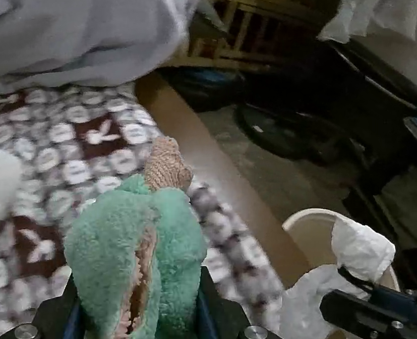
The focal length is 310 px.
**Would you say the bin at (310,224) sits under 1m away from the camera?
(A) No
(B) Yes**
(B) Yes

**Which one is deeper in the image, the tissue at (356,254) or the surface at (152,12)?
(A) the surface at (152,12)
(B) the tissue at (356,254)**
(A) the surface at (152,12)

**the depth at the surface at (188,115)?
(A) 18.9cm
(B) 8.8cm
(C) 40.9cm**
(C) 40.9cm

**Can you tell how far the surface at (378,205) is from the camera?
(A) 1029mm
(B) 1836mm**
(A) 1029mm

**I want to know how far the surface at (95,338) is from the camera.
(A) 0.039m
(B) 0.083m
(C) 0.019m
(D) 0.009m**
(B) 0.083m

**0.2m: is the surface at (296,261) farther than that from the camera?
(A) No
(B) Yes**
(B) Yes

